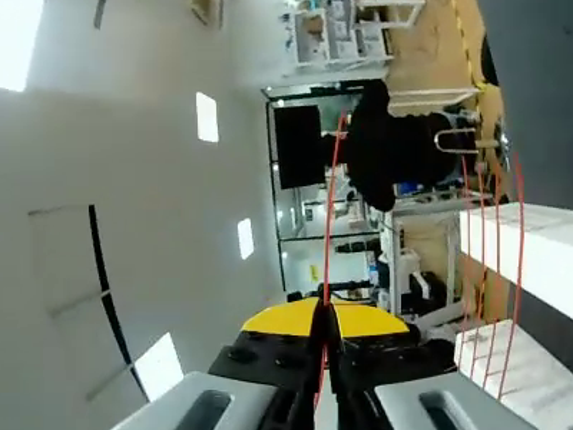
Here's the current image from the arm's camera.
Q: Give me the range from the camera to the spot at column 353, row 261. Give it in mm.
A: Roughly 5629 millimetres.
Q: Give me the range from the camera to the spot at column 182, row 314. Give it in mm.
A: Roughly 2836 millimetres.
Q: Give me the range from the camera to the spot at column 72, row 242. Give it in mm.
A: Roughly 1545 millimetres.
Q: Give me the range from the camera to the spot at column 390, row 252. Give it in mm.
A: Roughly 1872 millimetres.
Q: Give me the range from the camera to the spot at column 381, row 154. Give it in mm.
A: Roughly 1482 millimetres.
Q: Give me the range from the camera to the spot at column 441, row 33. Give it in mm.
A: Roughly 1959 millimetres.
